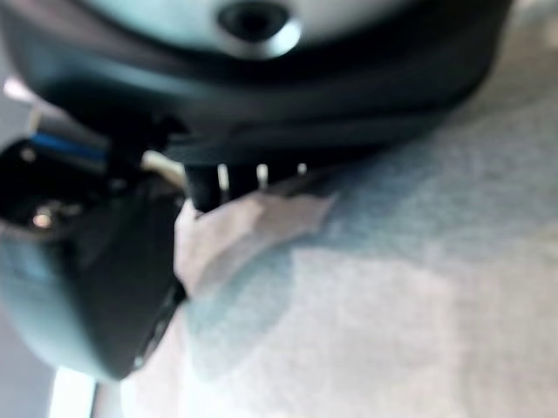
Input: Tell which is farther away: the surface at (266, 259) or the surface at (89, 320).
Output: the surface at (266, 259)
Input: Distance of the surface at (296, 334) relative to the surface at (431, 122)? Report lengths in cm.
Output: 6.9 centimeters
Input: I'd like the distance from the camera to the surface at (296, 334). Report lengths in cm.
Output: 7.7 centimeters
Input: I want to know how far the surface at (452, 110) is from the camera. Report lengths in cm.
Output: 6.6 centimeters
